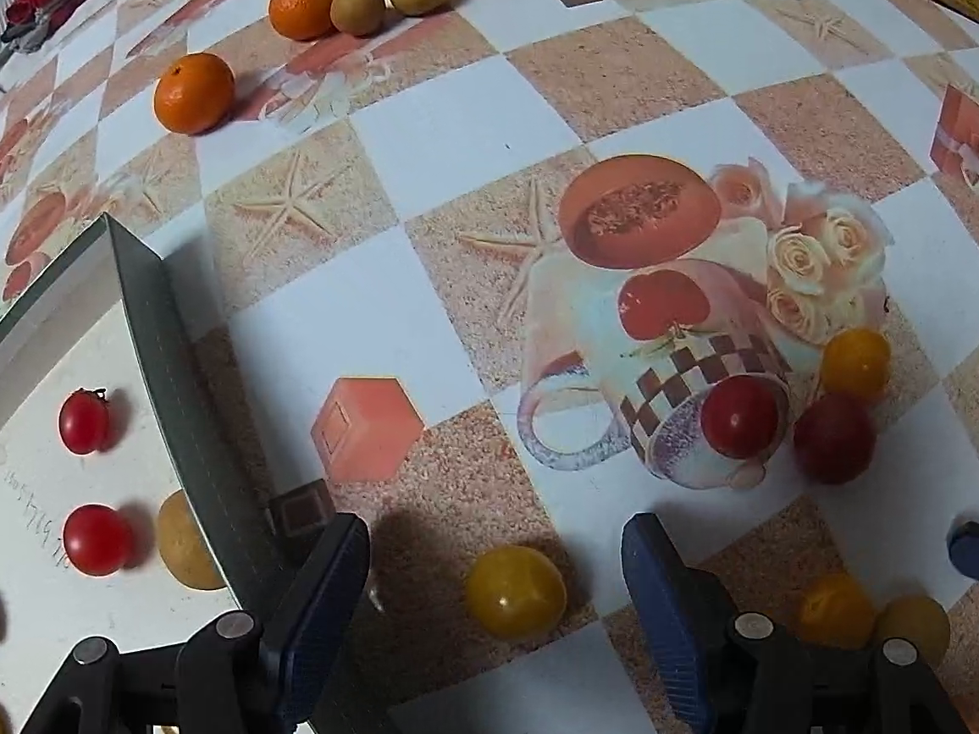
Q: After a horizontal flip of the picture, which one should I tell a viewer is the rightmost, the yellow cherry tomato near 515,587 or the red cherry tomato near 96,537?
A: the red cherry tomato
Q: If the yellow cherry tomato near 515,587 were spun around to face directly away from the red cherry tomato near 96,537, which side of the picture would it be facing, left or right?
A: right
